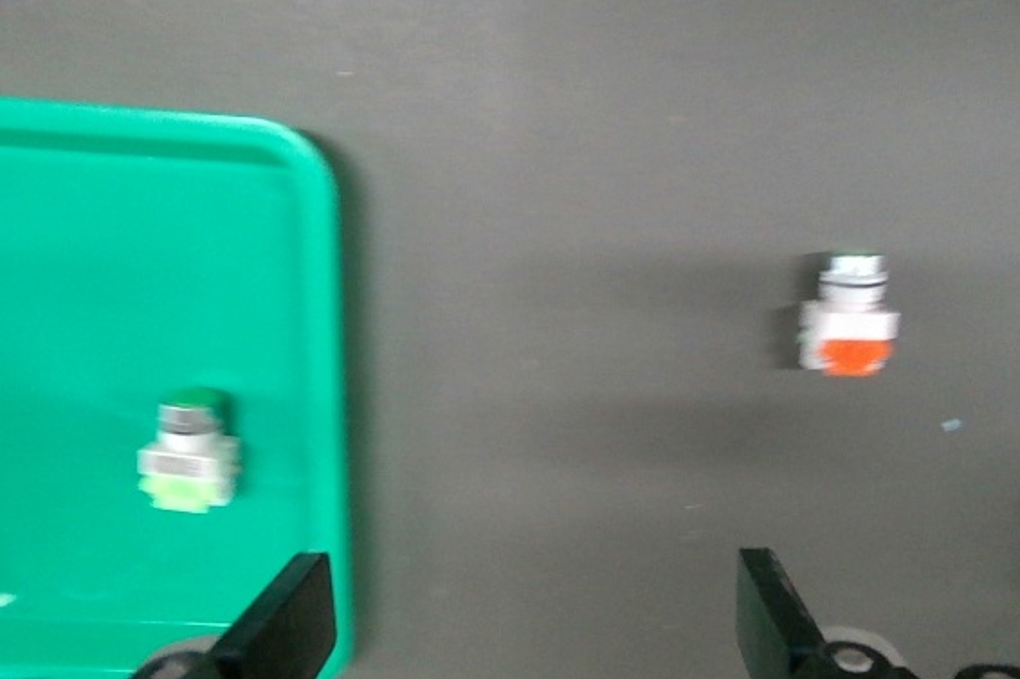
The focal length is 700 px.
| the green-topped switch estimated length | 0.066 m. |
| the green-topped switch depth estimate | 0.369 m. |
